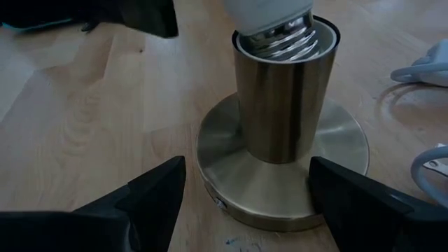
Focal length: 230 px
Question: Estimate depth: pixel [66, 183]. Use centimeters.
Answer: 15.0 centimeters

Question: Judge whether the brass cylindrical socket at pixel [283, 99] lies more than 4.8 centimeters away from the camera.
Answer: yes

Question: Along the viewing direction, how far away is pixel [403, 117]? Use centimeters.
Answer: 15.6 centimeters

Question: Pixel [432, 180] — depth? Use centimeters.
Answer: 12.3 centimeters

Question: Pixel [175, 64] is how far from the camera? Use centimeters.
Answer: 23.5 centimeters

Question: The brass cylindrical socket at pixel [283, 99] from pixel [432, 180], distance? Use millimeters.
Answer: 100 millimeters

